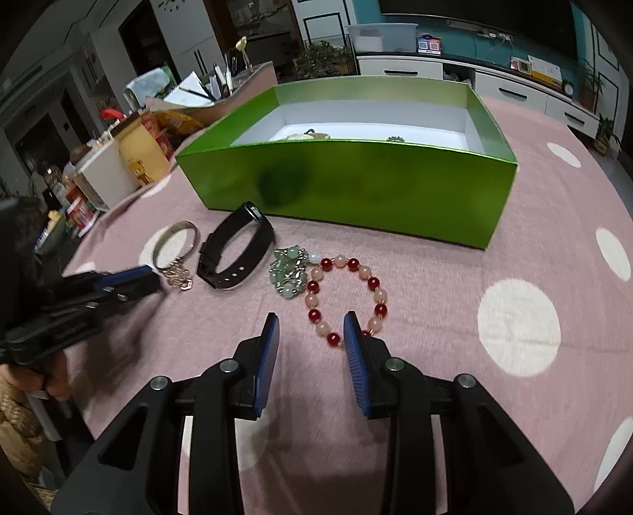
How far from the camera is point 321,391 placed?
0.12 m

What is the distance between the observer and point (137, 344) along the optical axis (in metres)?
0.16

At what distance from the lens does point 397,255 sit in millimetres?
163

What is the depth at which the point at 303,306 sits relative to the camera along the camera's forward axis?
15.5 centimetres

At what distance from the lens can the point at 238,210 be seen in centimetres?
19.6

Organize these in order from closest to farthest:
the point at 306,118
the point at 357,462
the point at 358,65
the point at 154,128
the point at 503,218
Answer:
the point at 357,462 → the point at 503,218 → the point at 306,118 → the point at 154,128 → the point at 358,65

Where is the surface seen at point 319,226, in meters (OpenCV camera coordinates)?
(0.005, -0.025, 0.195)

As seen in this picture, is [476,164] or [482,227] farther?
[482,227]

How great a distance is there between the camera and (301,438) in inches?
4.10

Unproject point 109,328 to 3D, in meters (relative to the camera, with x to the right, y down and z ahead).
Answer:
(-0.210, 0.073, 0.178)

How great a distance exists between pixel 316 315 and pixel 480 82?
187.4 centimetres

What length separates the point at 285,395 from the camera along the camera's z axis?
0.399ft

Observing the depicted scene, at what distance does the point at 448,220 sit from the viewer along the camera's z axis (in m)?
0.14

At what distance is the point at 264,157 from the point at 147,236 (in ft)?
0.66

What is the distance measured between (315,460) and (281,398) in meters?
0.04

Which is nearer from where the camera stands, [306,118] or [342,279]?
[342,279]

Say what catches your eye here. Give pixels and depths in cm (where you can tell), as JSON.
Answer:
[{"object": "bead bracelet", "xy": [344, 299]}, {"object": "green box", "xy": [356, 190], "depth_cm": 15.6}]

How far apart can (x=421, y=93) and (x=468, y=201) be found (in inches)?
8.01
